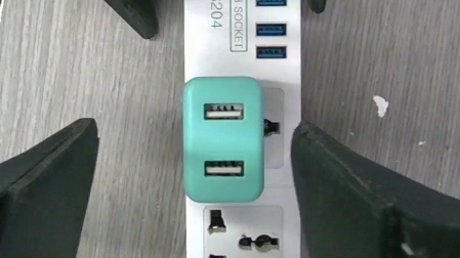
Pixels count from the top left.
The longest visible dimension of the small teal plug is 0.039 m.
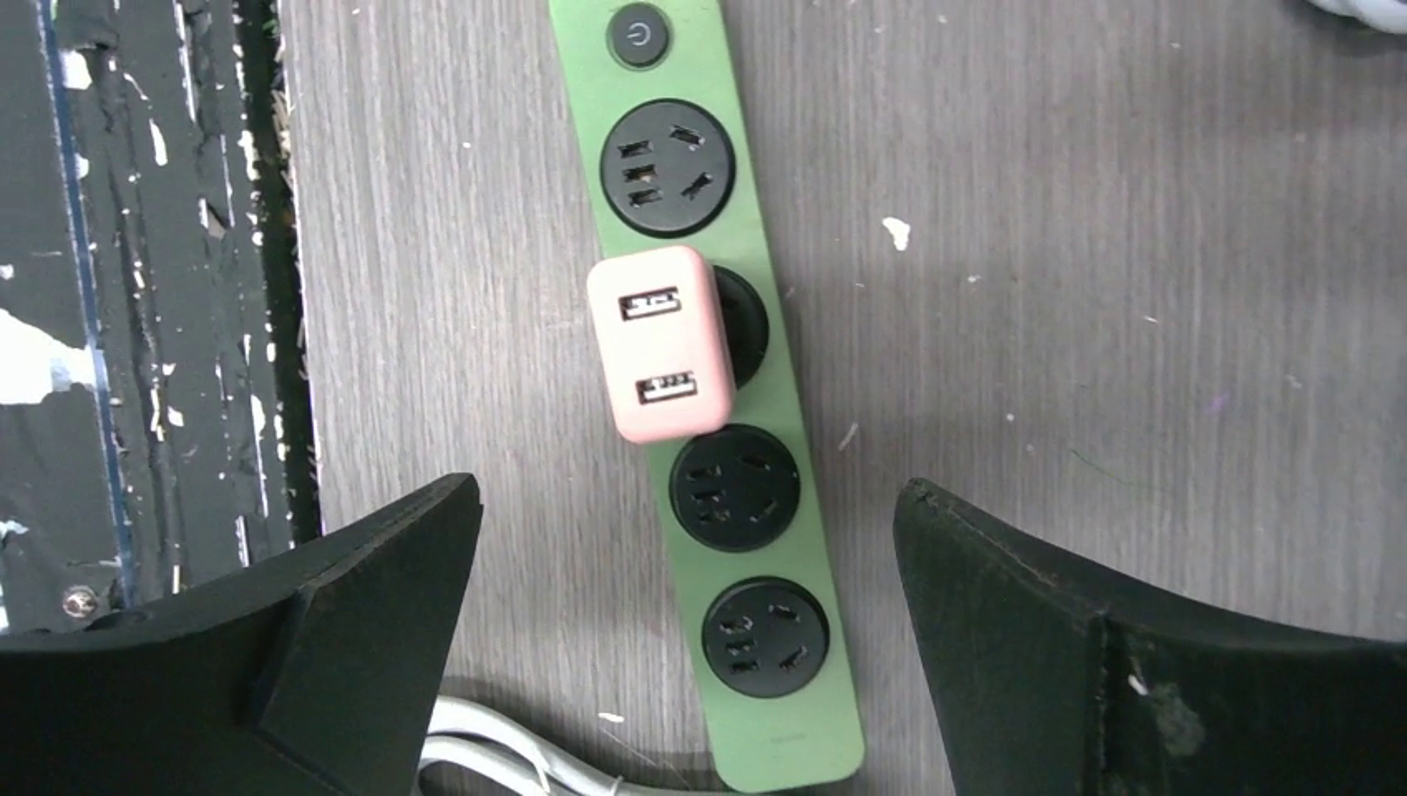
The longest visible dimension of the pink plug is 0.039 m.
